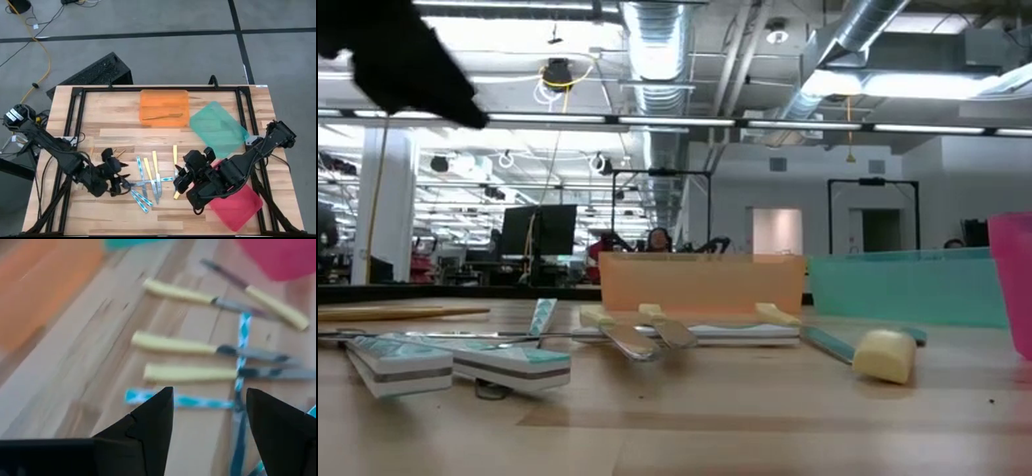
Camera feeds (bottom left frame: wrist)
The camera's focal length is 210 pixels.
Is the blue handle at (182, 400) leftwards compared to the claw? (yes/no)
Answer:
Yes.
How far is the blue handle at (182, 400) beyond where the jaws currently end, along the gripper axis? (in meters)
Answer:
Counting only the direction the gripper points, the blue handle at (182, 400) is ahead of the jaw tips by 0.110 meters.
